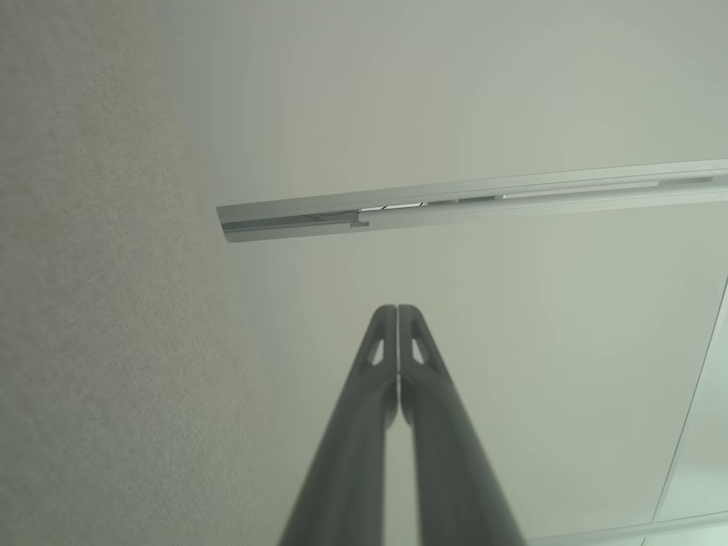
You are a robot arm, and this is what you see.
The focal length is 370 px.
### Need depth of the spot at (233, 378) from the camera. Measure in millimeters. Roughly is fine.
Roughly 335 millimetres from the viewpoint.

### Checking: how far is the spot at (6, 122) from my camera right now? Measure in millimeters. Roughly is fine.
About 156 millimetres.

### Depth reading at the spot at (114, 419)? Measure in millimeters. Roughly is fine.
Roughly 192 millimetres.

